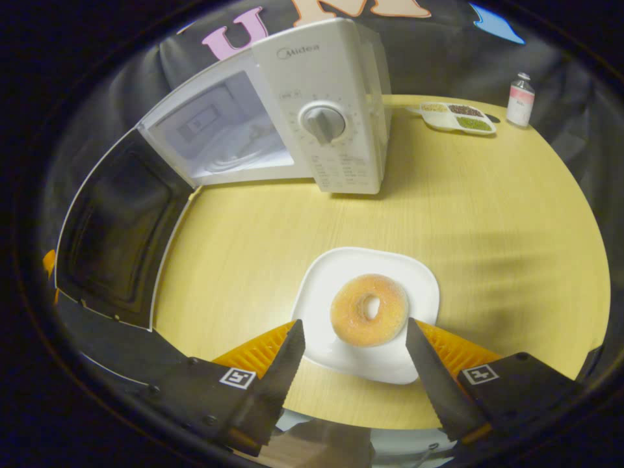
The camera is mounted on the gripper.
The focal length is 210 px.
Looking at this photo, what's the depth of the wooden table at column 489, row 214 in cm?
19.1 cm
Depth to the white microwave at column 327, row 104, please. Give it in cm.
15.1 cm
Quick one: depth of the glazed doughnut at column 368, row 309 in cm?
18.8 cm
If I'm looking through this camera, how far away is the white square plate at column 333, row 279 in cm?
22.7 cm
